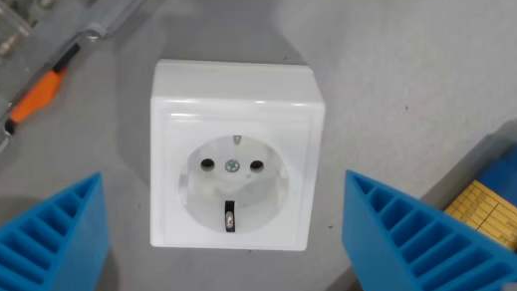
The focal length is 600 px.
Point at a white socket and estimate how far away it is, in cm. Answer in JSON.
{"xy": [237, 128], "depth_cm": 21.1}
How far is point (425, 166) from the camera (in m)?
0.273
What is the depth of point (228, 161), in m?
0.232
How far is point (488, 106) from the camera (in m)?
0.261
